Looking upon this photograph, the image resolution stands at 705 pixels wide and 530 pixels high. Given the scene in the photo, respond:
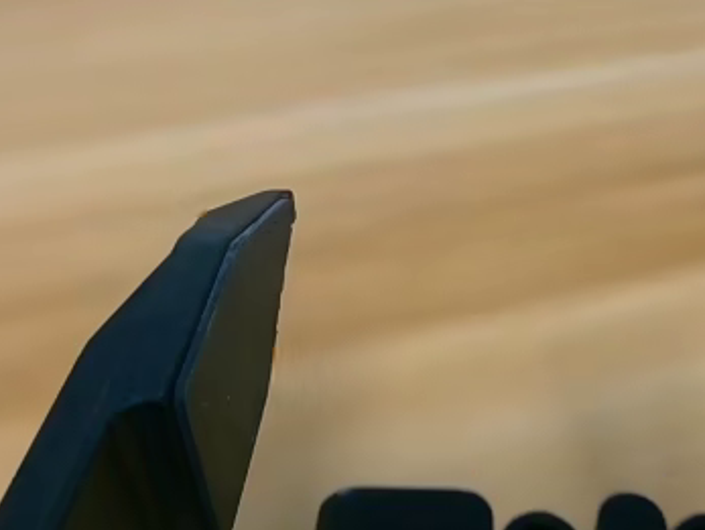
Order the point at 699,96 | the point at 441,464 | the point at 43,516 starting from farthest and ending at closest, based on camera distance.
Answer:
1. the point at 699,96
2. the point at 441,464
3. the point at 43,516

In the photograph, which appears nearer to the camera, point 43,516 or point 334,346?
point 43,516

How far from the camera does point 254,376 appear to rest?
0.107 meters

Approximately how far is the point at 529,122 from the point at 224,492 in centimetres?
19.8

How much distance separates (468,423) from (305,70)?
148mm

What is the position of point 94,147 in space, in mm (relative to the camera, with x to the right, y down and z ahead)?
(-81, -38, 267)

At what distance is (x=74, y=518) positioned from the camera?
0.237ft

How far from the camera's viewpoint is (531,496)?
18.2 cm

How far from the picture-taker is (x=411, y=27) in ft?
0.985

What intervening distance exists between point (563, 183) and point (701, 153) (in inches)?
1.92

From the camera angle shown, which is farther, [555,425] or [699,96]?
[699,96]

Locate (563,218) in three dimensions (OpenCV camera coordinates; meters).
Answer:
(0.063, -0.014, 0.233)

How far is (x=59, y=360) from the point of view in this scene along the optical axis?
215 mm

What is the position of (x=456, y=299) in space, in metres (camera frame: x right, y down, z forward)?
(0.028, 0.009, 0.218)

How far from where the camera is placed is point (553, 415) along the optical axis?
0.194 m

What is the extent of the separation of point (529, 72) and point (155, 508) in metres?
0.230

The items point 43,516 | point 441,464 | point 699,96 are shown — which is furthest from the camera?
point 699,96

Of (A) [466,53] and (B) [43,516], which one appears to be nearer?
(B) [43,516]

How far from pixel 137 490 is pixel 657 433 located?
0.142 metres

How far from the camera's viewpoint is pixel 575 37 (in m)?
0.289

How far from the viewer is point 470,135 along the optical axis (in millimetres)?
260

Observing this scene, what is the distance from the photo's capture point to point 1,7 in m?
0.322

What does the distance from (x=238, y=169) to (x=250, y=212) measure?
145 mm
